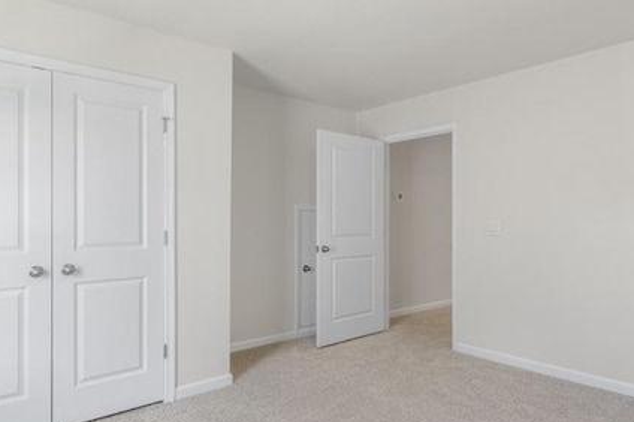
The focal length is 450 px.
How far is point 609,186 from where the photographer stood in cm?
297

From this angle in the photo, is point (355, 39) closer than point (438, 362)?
Yes

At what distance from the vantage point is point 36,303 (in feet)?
8.49

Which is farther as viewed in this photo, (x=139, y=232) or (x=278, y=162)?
(x=278, y=162)

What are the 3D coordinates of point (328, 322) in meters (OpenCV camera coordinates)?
(0.12, 1.03, 4.20)

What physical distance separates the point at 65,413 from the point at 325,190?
2536mm

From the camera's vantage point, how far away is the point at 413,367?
352cm

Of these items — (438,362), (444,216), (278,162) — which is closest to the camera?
(438,362)

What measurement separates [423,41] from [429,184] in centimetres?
302

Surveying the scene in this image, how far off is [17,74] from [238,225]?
2.02 m

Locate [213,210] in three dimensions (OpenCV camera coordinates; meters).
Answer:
(-0.71, 0.00, 3.21)

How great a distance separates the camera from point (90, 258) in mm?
2758

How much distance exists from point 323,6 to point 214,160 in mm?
1283

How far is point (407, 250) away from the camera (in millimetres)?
5513

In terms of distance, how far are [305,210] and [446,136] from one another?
2.29 m

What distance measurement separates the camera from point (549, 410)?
104 inches

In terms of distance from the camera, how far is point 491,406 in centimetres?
274

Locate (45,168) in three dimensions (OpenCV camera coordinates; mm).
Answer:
(-1479, -234, 2618)

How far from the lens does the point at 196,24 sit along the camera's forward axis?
9.40 feet

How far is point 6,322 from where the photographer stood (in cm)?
251

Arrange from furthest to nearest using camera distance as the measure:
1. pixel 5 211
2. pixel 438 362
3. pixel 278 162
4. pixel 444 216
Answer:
pixel 444 216, pixel 278 162, pixel 438 362, pixel 5 211

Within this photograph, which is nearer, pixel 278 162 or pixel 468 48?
pixel 468 48

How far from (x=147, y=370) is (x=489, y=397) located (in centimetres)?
221
